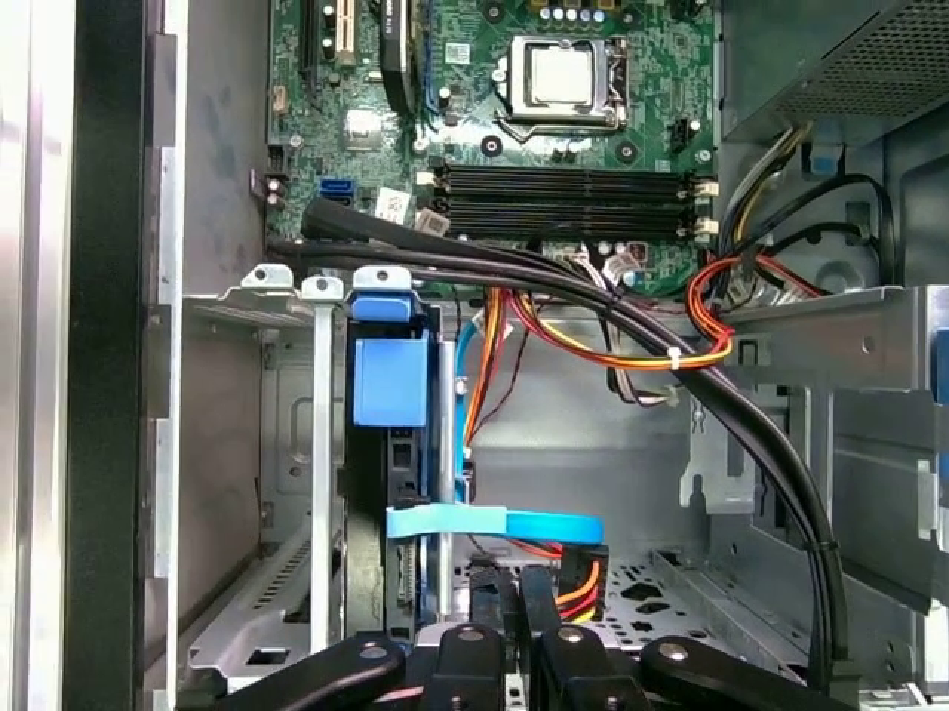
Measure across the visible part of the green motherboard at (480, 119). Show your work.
Actual size ≈ 24.6 cm
Edge pixels: (269, 119), (712, 119)
Apparent size = 712 - 269 = 443 px
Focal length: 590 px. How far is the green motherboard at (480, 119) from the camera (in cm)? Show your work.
Distance = focal length * actual size / apparent size = 590 * 24.6 / 443 = 32.8 cm
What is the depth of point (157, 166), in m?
0.16
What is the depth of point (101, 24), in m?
0.16
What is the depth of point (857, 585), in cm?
21.1
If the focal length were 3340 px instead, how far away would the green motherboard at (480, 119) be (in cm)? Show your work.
Distance = focal length * actual size / apparent size = 3340 * 24.6 / 443 = 185.5 cm
